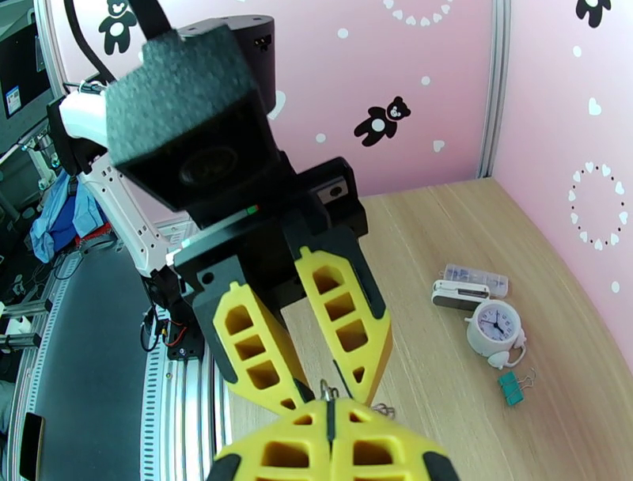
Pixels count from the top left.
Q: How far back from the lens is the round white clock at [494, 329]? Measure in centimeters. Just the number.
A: 47.0
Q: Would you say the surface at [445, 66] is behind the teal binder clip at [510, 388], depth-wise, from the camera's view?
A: yes
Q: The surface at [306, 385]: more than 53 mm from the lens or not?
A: yes
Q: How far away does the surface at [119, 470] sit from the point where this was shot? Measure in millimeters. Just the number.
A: 345
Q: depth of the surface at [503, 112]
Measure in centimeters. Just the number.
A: 71.7
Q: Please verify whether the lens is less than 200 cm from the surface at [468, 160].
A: yes
